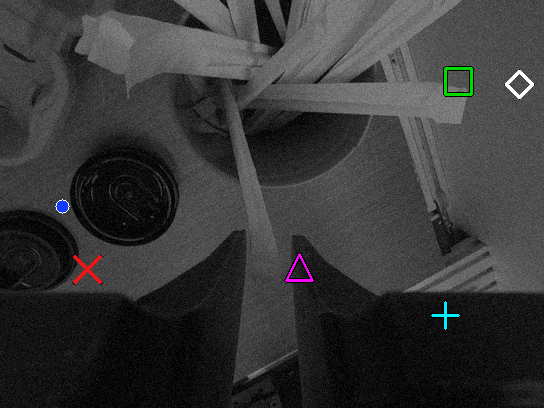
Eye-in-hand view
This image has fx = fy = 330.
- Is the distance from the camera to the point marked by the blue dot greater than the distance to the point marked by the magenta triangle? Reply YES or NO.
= YES
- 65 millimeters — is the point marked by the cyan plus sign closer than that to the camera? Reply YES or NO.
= YES
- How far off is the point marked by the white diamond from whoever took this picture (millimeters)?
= 262
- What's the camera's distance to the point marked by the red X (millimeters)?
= 347
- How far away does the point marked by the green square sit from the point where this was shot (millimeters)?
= 326
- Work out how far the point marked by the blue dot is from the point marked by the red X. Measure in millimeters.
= 72
